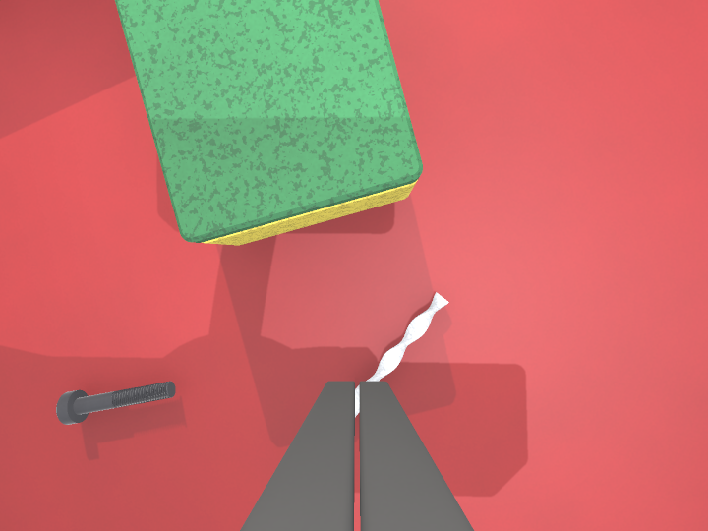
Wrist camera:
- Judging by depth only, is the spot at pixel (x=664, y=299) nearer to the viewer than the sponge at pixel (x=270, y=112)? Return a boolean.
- false
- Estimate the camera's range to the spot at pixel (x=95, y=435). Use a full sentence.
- Relative to the camera, the spot at pixel (x=95, y=435) sits at a depth of 13.1 cm.
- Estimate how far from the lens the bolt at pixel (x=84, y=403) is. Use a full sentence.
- Seen from the camera, the bolt at pixel (x=84, y=403) lies at a depth of 12.4 cm.
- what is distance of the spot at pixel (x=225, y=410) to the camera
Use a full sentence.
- The camera sees the spot at pixel (x=225, y=410) at a depth of 12.9 cm.
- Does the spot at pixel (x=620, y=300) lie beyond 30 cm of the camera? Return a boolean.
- false
